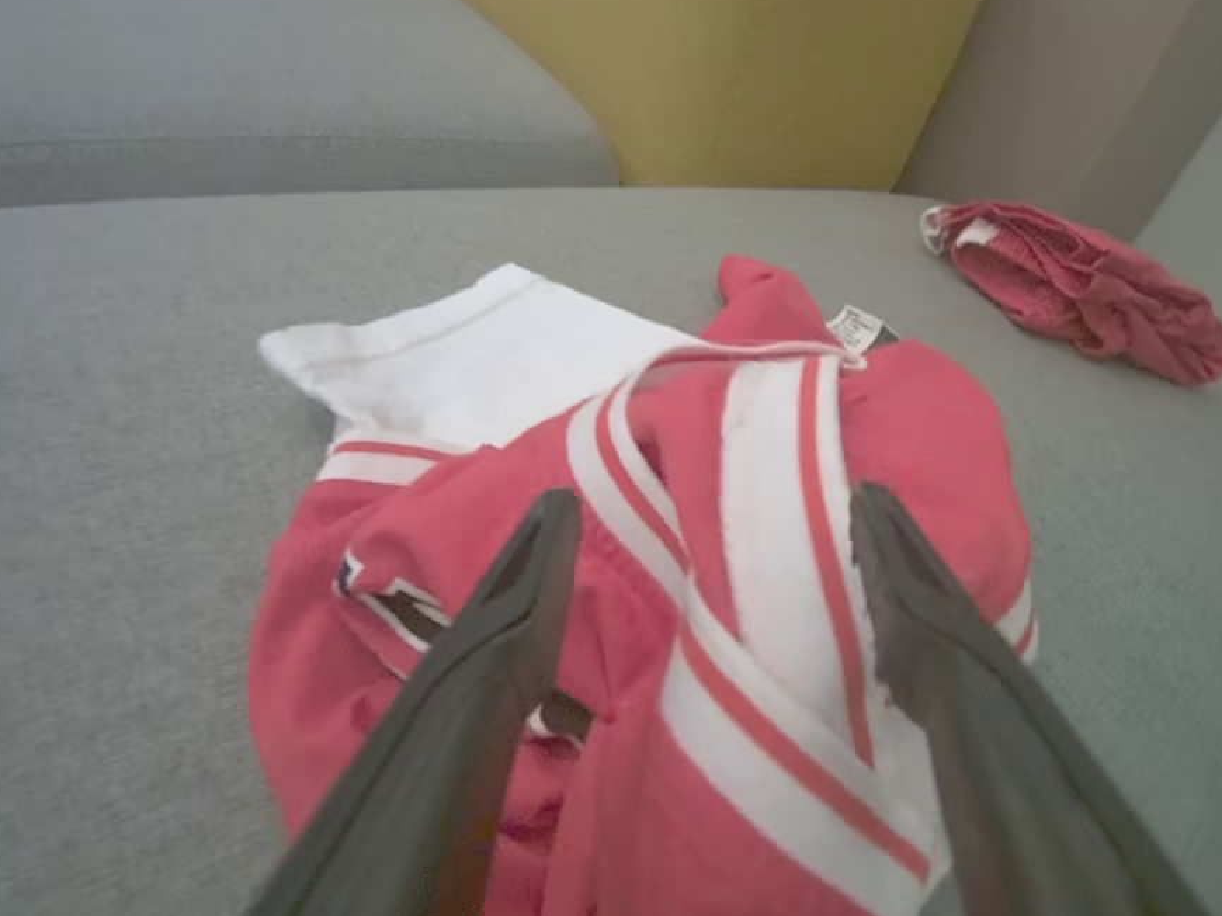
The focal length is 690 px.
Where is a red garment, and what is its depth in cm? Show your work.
Position in the image: (1080, 288)
Endpoints: (1056, 338), (1103, 231)
Size in pixels = sqrt((1103 - 1056)**2 + (338 - 231)**2) = 117 px
True size ~ 6.7 cm
Depth = focal length * true size / size in pixels = 690 * 6.7 / 117 = 39.5 cm
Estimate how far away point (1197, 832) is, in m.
0.215
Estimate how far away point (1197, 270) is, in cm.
80.2
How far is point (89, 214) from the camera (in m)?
0.273
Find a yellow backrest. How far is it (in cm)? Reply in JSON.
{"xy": [749, 33], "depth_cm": 56.1}
